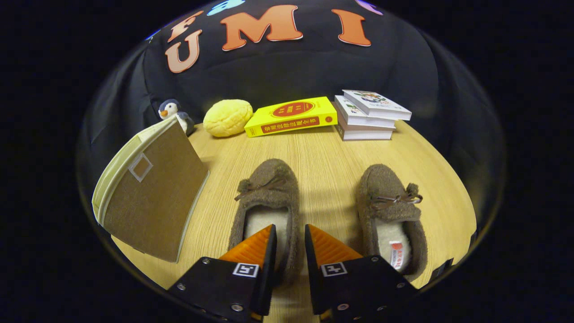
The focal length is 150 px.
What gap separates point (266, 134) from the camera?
435 mm

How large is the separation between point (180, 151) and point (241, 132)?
0.877 ft

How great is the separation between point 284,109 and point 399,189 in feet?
1.360

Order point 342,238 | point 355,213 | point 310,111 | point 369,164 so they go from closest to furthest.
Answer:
point 342,238, point 355,213, point 369,164, point 310,111

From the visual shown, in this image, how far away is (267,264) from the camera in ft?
0.246

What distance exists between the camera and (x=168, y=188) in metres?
0.178

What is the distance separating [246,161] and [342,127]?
266 mm

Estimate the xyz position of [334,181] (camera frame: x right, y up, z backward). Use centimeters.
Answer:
(8.2, -3.0, -26.9)

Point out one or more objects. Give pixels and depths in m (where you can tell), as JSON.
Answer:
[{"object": "closed tan fabric storage box", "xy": [152, 193]}, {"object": "pale wood-grain table", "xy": [323, 152], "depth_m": 0.343}]

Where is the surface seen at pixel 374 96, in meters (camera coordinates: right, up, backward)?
(0.300, 0.293, -0.412)

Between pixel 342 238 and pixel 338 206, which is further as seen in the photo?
pixel 338 206

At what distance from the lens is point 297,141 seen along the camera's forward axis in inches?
15.25

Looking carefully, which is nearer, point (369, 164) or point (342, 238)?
point (342, 238)

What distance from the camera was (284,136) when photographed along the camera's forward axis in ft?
1.373

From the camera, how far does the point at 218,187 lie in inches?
10.73

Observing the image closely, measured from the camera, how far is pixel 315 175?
28.6 cm

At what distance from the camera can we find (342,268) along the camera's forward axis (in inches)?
2.40

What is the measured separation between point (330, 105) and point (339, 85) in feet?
0.871
